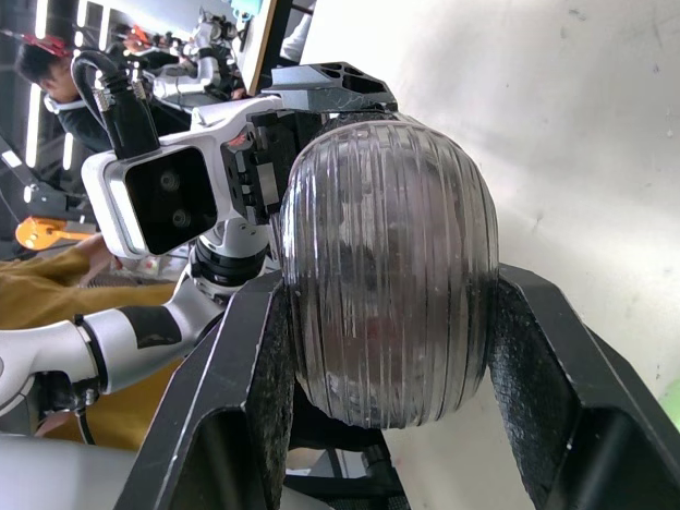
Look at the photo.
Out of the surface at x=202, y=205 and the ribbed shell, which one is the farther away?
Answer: From the camera's viewpoint, the farther of the surface at x=202, y=205 and the ribbed shell is the surface at x=202, y=205.
